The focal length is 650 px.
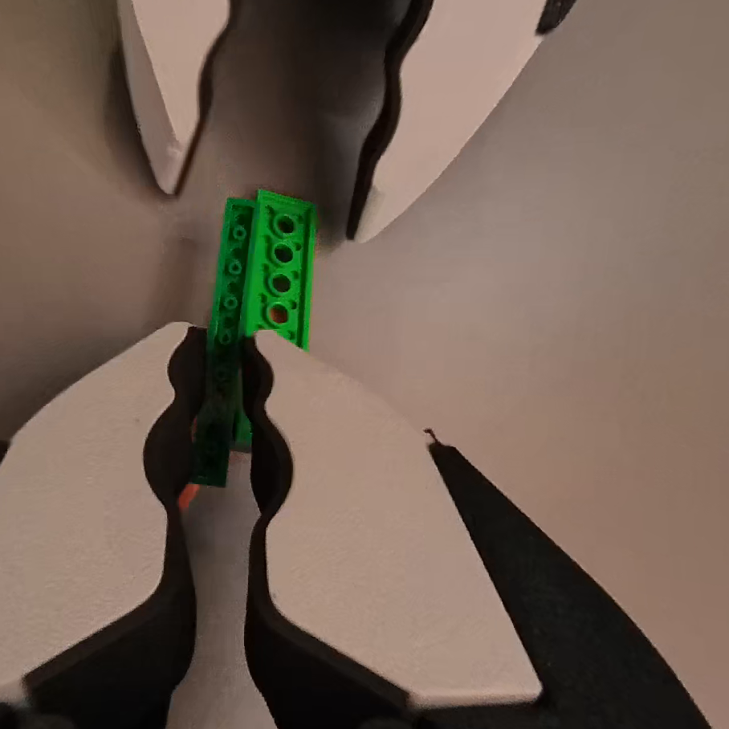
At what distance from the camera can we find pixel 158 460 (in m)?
0.089

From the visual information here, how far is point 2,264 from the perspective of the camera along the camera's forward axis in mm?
141

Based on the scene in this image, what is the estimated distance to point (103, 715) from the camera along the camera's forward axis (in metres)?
0.063

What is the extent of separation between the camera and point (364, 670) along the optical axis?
0.065 m

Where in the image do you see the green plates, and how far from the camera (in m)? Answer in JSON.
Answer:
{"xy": [256, 281], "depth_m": 0.150}

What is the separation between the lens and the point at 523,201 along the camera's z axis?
196 mm

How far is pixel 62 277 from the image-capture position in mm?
146

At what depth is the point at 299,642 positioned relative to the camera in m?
0.067
